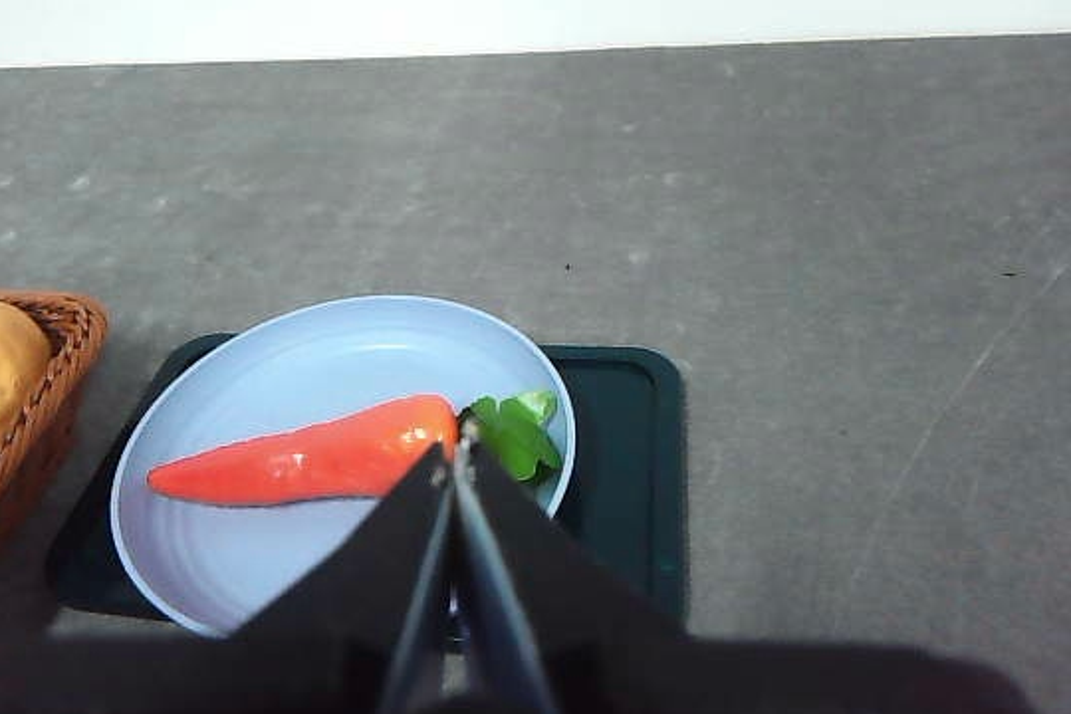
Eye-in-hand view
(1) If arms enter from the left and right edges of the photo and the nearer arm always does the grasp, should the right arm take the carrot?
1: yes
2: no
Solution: 2
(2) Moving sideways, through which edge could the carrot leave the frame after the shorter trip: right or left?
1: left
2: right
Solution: 1
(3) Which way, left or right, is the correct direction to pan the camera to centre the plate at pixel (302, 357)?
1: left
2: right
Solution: 1
